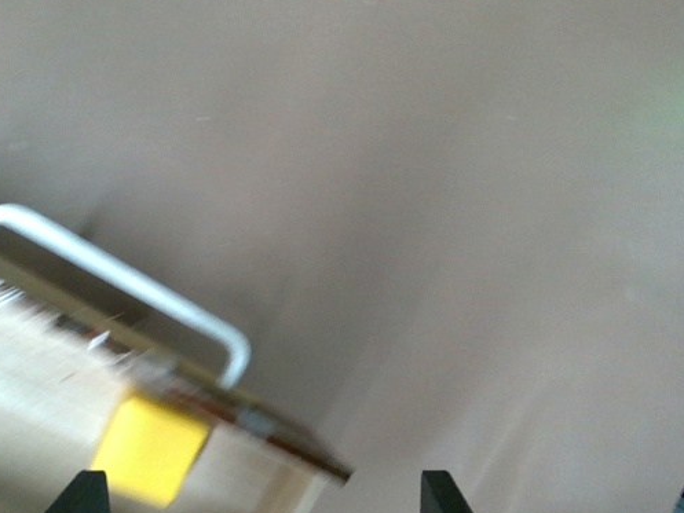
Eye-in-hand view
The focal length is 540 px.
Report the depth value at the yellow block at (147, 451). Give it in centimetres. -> about 29.9 centimetres
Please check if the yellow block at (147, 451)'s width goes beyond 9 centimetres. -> no
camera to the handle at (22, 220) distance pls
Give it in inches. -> about 11.6 inches
